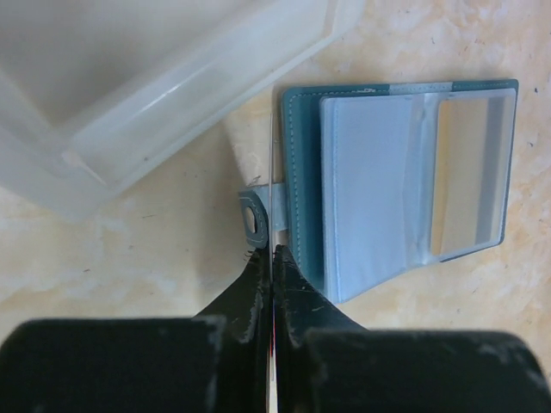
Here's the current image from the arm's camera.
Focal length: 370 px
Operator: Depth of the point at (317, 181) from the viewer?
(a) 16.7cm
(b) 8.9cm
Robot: a
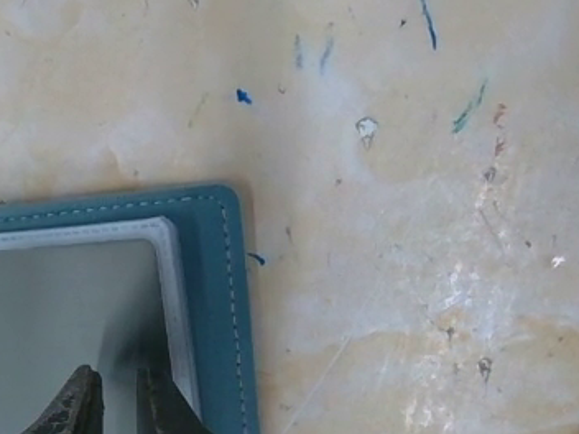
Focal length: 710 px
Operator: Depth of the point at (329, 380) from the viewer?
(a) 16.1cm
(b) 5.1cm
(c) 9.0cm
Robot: a
